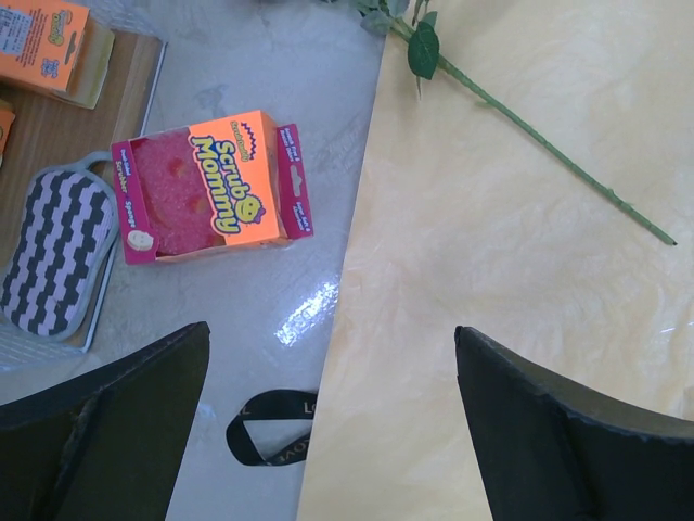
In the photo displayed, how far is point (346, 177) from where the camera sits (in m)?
0.362

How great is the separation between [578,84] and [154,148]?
349 millimetres

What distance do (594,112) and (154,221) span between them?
0.366m

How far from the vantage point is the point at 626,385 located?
32.5cm

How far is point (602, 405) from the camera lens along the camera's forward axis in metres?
0.080

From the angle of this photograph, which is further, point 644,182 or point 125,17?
point 125,17

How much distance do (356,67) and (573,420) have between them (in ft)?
1.163

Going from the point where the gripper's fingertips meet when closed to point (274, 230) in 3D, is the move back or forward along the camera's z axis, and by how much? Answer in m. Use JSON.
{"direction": "forward", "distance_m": 0.181}

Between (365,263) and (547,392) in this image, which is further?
(365,263)

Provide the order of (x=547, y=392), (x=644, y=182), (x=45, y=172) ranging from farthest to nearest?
(x=45, y=172) > (x=644, y=182) > (x=547, y=392)

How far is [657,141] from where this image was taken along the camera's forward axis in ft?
1.076

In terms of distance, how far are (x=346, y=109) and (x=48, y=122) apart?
10.90 inches

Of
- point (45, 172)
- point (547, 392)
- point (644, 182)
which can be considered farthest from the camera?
point (45, 172)

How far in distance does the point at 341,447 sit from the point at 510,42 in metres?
0.363

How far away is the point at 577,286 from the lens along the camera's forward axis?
333mm

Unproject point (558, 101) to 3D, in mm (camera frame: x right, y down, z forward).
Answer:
(166, -131, 339)

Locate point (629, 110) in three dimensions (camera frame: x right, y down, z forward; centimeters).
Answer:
(21.8, -12.2, 33.1)

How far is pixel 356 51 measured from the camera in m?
0.365

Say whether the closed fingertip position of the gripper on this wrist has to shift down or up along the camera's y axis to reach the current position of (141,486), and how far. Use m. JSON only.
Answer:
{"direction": "down", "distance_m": 0.029}

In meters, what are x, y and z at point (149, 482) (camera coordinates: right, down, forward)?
(-0.051, 0.054, 0.103)

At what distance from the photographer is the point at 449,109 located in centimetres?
35.1

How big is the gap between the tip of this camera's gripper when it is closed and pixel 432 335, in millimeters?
214

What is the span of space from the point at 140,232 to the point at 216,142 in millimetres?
96

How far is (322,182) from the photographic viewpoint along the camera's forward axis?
14.37 inches

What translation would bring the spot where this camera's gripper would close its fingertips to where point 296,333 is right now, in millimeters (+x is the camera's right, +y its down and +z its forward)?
(-41, 35, 215)

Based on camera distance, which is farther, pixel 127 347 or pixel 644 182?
pixel 127 347

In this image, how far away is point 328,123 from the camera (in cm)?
36.6
